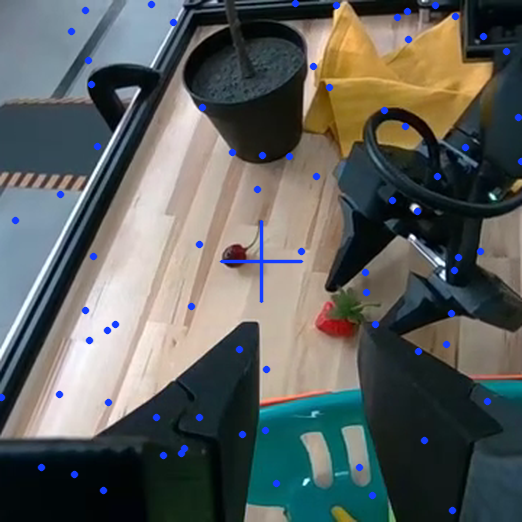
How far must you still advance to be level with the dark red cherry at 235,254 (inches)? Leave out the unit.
12.2
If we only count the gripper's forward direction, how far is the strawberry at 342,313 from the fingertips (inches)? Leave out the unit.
9.1
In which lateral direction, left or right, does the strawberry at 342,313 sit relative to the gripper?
right
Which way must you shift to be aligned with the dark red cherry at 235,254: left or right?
left
